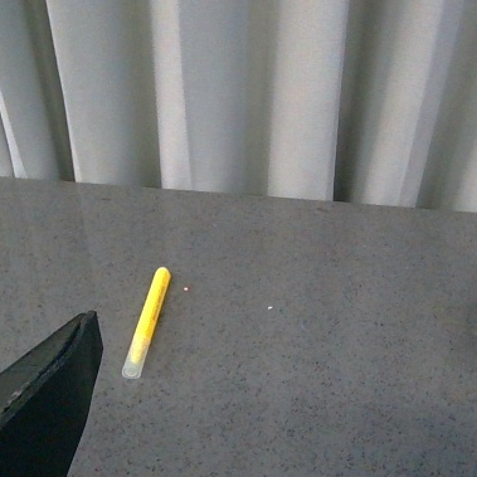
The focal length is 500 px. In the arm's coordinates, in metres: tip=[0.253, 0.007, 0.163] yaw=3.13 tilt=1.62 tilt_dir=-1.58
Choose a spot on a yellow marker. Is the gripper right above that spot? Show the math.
Yellow marker: at (134, 364)
Spot straight below the gripper: below the picture
Offset right in the picture ≈ -0.100 m
Offset up in the picture ≈ 0.230 m
Picture right, in the arm's axes = (cos(yaw), sin(yaw)) = (cos(3.13), sin(3.13)) = (-1.000, 0.012)
Picture up, in the arm's axes = (-sin(yaw), cos(yaw)) = (-0.012, -1.000)
Move = offset right × picture right + offset up × picture up = -0.100 × (-1.000, 0.012) + 0.230 × (-0.012, -1.000) = (0.097, -0.231) m
Target = tip + move = (0.253, 0.007) + (0.097, -0.231) = (0.350, -0.224) m
Length of the move = √(0.097² + (-0.231)²) = 0.251 m
Lined up (within 0.02 m)? 0.251 ≥ 0.02, so no
